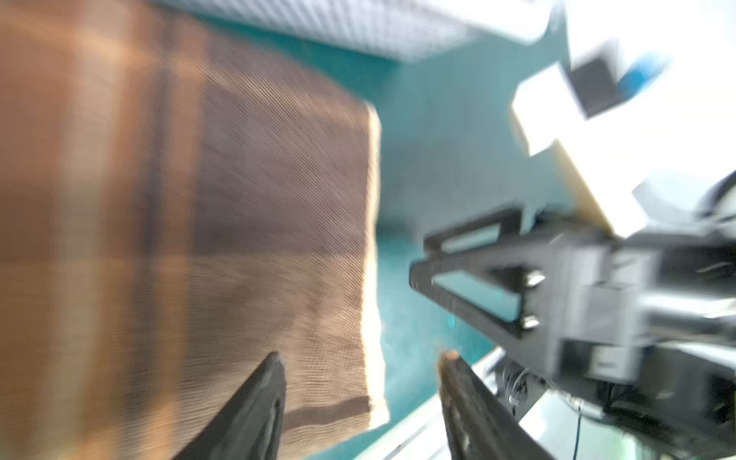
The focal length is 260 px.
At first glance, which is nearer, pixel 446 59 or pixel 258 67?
pixel 258 67

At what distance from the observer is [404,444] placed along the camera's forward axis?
219mm

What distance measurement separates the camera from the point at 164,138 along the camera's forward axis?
0.14 m

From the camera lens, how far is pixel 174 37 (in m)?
0.14

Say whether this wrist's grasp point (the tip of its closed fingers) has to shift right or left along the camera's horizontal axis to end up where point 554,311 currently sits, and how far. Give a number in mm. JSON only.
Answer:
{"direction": "right", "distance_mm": 87}

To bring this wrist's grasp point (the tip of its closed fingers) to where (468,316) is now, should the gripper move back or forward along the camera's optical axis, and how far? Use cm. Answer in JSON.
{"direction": "forward", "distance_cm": 4.9}

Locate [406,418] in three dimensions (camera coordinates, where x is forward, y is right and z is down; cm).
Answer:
(22.1, 3.6, 15.6)

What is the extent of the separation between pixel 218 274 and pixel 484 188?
10.86 inches

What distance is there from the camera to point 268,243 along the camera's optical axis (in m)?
0.17

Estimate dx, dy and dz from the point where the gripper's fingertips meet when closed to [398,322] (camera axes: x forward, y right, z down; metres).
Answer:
(0.127, 0.029, 0.028)

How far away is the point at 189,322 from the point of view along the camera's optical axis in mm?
141

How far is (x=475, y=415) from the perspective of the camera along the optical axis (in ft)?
0.23

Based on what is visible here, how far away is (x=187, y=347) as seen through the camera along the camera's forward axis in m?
0.14

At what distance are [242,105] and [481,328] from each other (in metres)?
0.19

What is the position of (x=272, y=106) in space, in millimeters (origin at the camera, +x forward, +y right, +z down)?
(170, -62, -74)

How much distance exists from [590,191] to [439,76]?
195 millimetres

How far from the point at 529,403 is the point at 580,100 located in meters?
0.31

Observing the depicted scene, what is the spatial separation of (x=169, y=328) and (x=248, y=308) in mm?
39

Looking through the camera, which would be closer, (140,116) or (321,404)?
(140,116)

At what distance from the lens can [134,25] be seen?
0.432ft

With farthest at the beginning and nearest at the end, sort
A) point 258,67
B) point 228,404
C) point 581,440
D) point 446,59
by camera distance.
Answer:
point 581,440 → point 446,59 → point 258,67 → point 228,404

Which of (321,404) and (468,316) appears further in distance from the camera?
(321,404)

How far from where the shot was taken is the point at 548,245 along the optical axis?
4.69 inches

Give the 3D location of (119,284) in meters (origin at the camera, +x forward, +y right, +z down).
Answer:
(0.125, -0.121, 0.027)

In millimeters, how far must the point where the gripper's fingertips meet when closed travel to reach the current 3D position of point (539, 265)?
93

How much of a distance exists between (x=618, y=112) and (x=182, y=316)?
23.8 centimetres

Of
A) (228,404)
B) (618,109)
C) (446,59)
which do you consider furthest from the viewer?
(446,59)
